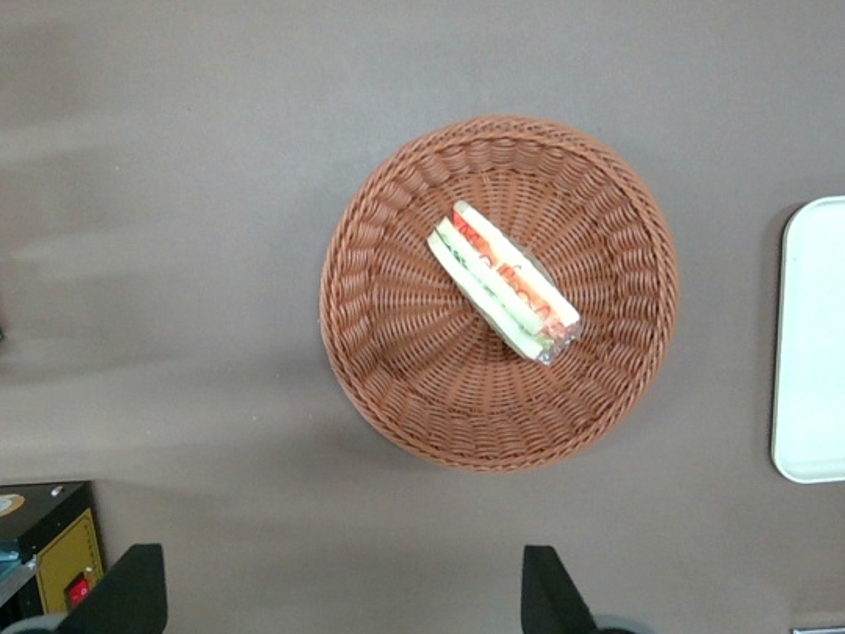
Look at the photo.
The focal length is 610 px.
Question for the scene: gripper goes 200 millimetres ahead in its facing direction — is the round reddish-brown wicker basket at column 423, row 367 still beyond it? (yes/no) Yes.
pointing line of jaws within 20 millimetres of the round reddish-brown wicker basket
(yes/no) No.
